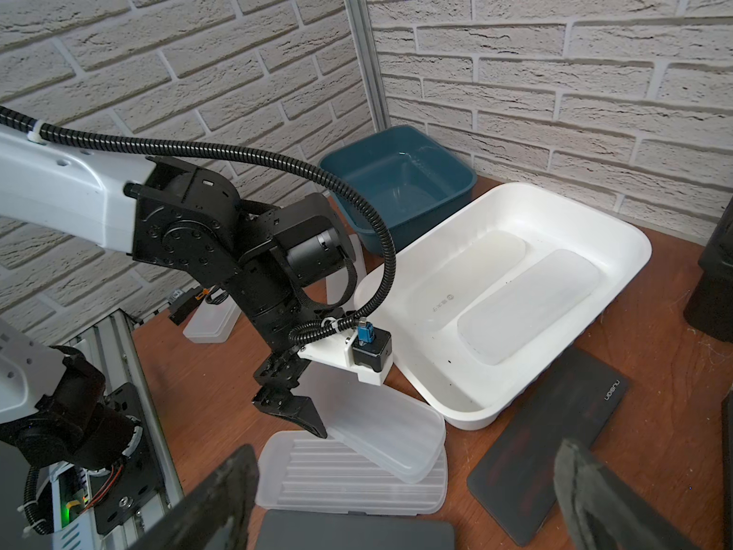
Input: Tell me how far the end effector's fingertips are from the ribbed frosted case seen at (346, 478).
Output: 29.6 cm.
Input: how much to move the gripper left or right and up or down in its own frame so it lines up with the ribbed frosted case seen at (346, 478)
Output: Left 7.0 cm, down 24.3 cm.
